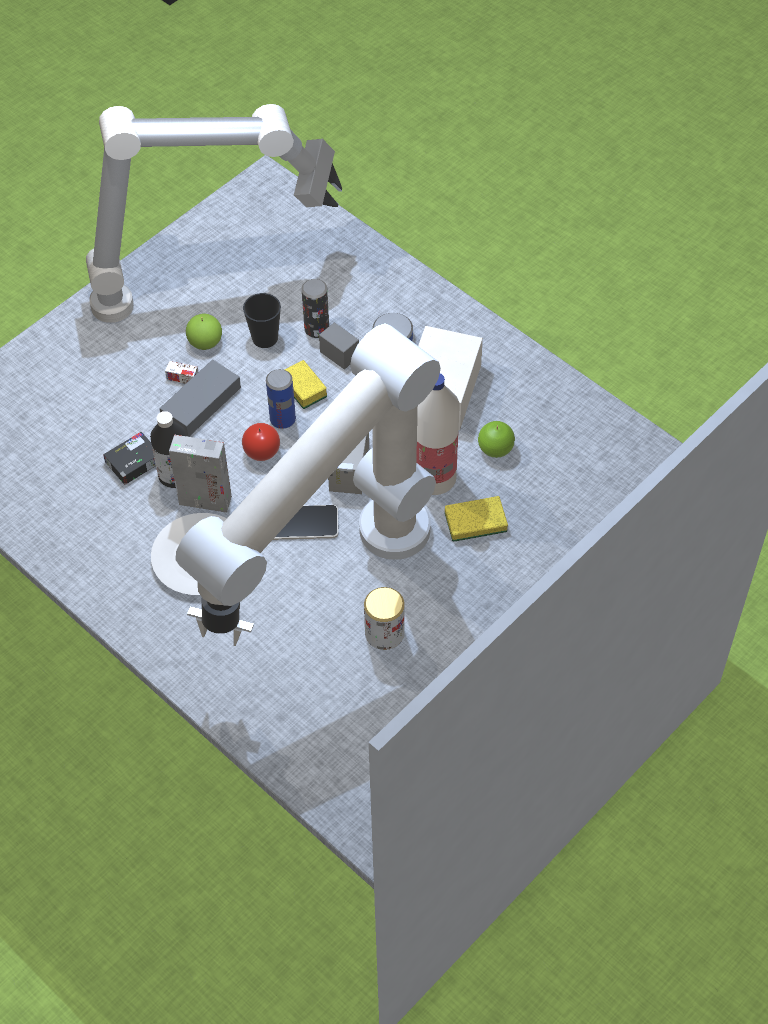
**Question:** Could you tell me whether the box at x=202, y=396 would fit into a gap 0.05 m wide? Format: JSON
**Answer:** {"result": false}

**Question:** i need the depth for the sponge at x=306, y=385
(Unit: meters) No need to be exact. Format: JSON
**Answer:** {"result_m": 3.5}

